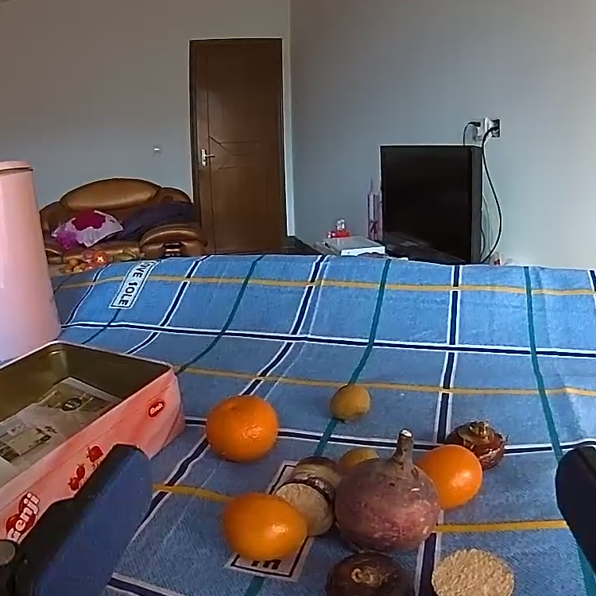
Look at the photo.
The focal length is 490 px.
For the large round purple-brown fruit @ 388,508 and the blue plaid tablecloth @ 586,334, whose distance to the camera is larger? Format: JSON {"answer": "blue plaid tablecloth"}
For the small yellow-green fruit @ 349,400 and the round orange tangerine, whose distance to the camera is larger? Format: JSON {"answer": "small yellow-green fruit"}
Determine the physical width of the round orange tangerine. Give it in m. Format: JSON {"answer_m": 0.047}
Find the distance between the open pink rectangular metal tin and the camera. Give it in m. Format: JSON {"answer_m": 0.303}
